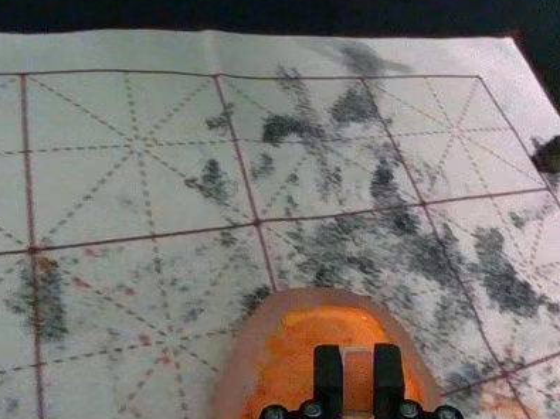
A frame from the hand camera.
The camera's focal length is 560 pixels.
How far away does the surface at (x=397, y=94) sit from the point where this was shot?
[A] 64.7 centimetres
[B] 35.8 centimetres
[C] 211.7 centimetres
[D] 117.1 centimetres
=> B
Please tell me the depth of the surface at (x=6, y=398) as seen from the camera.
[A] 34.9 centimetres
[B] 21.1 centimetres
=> B
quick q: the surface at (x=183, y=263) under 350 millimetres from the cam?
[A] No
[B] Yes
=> B
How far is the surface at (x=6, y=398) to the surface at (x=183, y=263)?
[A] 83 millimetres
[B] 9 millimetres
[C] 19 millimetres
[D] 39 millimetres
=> A
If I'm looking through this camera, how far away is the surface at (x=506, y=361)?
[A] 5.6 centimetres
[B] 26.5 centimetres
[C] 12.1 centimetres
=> B
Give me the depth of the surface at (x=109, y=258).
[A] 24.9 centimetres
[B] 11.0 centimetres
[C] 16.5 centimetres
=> A
